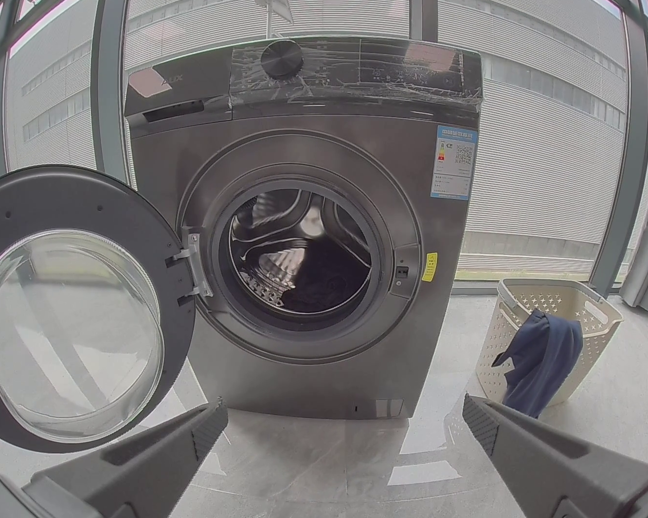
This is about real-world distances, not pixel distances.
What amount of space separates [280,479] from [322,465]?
4.28 inches

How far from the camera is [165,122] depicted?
35.4 cm

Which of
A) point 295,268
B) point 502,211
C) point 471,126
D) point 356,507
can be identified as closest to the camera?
point 471,126

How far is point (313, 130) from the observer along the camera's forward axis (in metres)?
0.349

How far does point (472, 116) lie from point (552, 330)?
0.469 meters

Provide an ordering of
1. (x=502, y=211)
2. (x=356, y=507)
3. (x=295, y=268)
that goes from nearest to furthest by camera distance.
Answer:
(x=356, y=507)
(x=295, y=268)
(x=502, y=211)

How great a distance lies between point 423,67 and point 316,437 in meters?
0.812

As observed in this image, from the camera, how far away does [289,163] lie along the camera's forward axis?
379mm

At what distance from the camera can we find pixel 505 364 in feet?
1.853

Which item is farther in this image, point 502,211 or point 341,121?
point 502,211

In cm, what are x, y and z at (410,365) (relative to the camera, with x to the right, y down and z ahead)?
(19.2, 23.5, 51.1)

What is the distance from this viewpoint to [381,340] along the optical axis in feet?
1.595

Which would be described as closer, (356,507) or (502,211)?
(356,507)

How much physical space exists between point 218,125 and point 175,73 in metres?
0.121

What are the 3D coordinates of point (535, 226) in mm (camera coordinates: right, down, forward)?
(1188, -204, 1148)

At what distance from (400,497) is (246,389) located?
1.504ft

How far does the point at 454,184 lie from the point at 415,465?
64.0 cm

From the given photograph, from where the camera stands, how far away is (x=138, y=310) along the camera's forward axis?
32.0 cm

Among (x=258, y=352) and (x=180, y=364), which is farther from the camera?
(x=258, y=352)

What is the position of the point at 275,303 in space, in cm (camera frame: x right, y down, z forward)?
(-12.2, 11.0, 61.9)

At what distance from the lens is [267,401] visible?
60.0cm

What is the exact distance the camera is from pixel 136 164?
15.25 inches

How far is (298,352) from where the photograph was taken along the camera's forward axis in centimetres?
52.2
